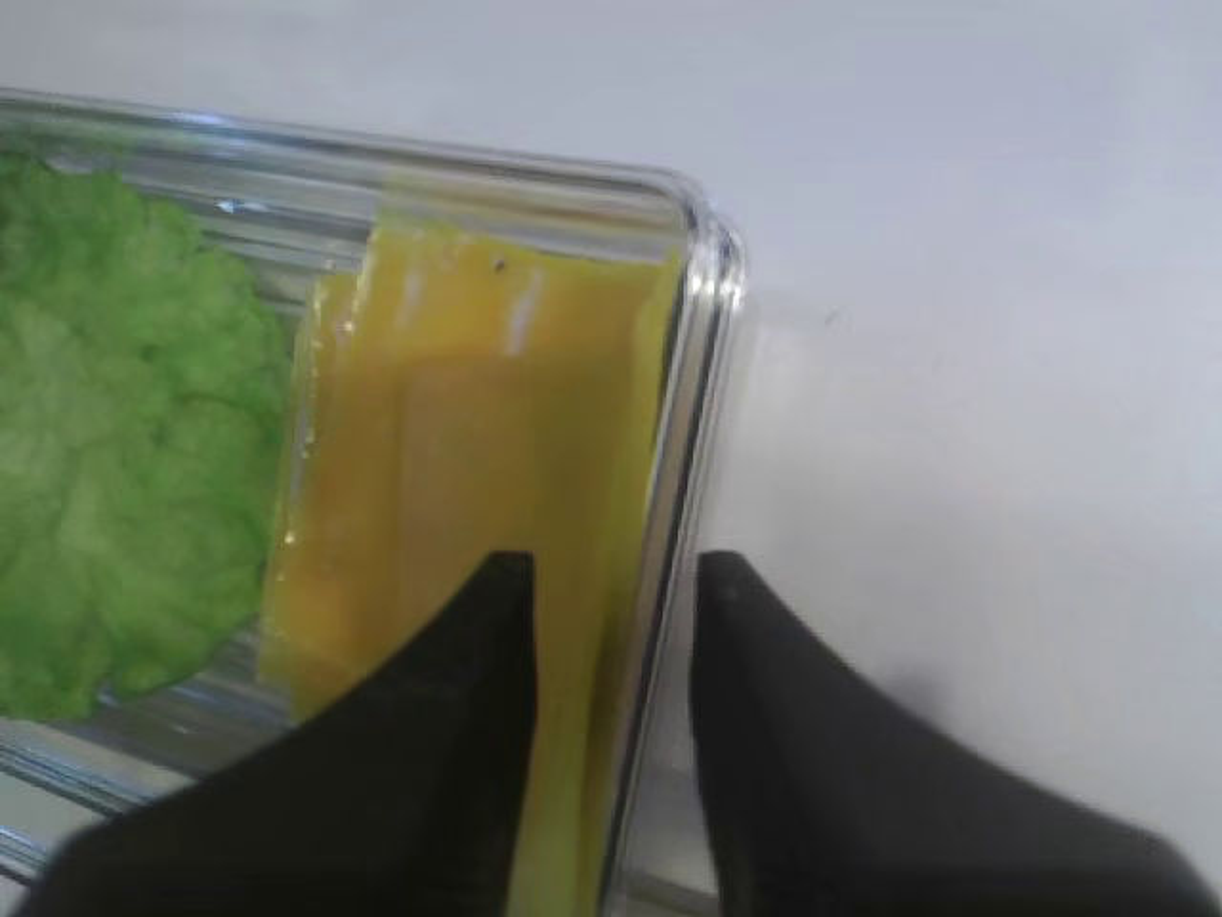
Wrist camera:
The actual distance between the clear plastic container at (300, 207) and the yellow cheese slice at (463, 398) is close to 2.8 inches.
